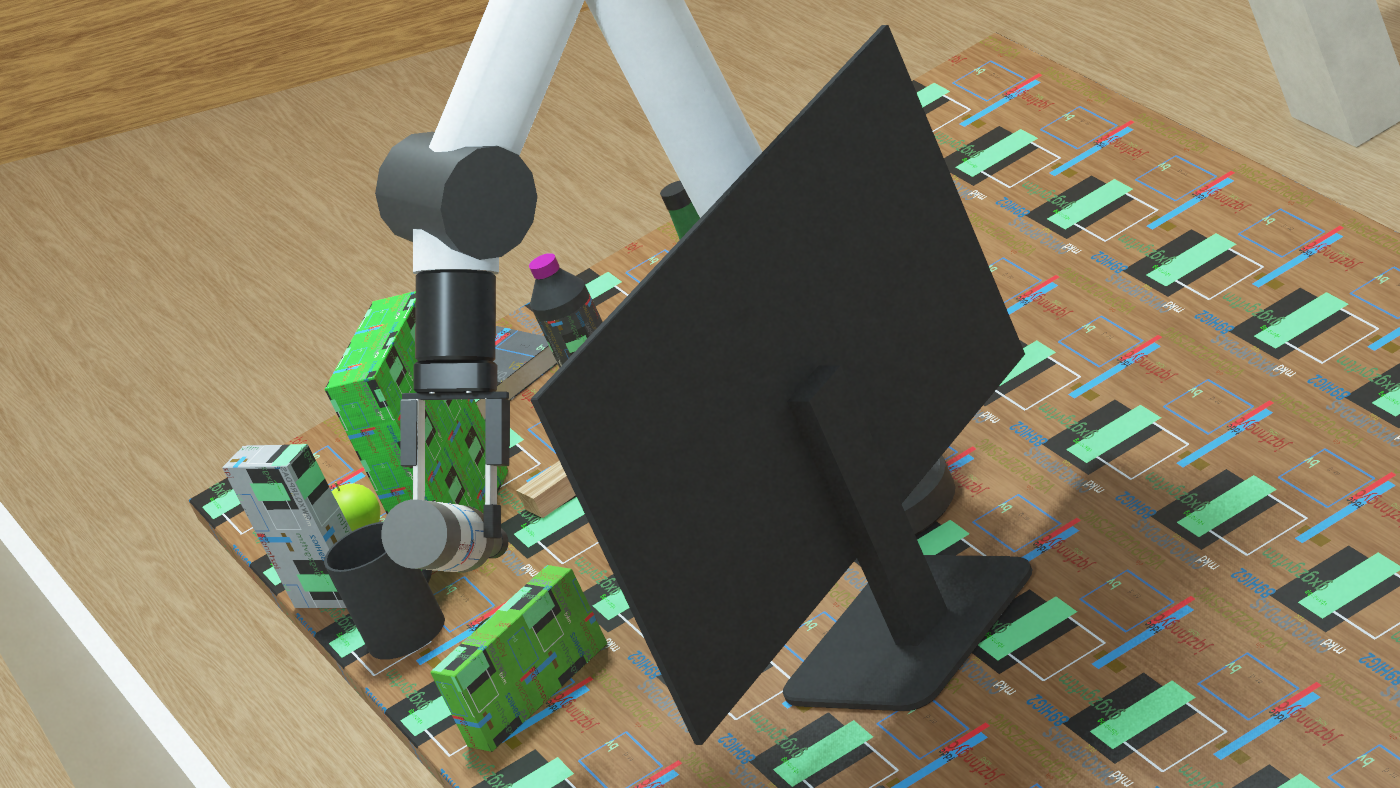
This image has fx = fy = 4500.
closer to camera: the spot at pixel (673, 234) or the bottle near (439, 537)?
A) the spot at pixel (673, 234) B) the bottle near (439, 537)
B
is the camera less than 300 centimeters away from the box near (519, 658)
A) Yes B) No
B
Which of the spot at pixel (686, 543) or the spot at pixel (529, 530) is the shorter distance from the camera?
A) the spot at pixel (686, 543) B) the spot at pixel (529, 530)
A
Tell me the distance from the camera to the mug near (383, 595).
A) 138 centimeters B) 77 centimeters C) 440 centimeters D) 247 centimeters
C
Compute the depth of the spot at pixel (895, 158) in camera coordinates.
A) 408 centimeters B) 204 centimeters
A
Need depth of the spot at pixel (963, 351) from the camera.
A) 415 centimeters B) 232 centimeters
A
